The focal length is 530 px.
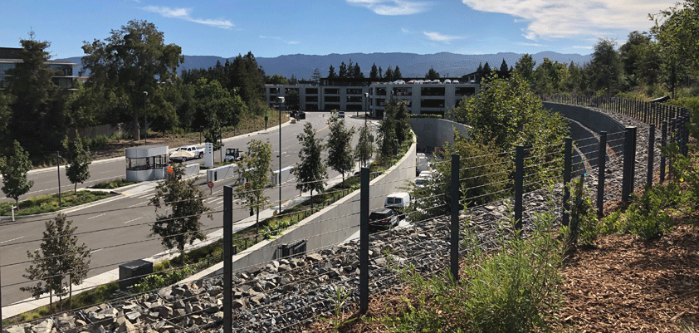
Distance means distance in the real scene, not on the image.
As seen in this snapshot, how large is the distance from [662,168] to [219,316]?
799cm

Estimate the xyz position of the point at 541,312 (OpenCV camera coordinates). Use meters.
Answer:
(1.46, 1.11, 4.02)

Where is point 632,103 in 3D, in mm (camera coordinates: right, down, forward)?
(16026, -3577, 29938)

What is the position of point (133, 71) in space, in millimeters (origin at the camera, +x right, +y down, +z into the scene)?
(-25775, -11280, 62938)

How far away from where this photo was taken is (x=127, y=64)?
207 feet

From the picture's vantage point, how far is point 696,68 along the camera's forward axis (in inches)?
731

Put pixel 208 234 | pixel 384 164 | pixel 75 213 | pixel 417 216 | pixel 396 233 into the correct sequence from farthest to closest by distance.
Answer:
pixel 384 164, pixel 75 213, pixel 208 234, pixel 417 216, pixel 396 233

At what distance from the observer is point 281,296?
19.7 feet

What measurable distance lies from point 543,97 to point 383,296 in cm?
6826

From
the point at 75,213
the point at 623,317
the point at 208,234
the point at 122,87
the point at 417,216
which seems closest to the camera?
the point at 623,317

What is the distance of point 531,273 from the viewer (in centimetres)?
380

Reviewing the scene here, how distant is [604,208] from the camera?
8172 mm

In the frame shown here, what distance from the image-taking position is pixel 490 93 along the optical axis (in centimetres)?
1853

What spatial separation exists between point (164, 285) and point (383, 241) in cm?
907

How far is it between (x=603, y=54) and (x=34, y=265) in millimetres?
61035

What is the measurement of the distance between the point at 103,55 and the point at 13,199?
32.3 m

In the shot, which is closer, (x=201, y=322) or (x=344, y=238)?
(x=201, y=322)

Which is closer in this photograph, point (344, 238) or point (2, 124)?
point (344, 238)

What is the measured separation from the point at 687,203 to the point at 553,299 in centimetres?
406

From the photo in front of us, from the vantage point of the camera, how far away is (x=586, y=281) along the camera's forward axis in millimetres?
5055

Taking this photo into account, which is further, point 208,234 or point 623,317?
point 208,234

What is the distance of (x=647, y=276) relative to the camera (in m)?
5.09

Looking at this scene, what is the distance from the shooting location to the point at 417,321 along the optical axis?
3877 mm
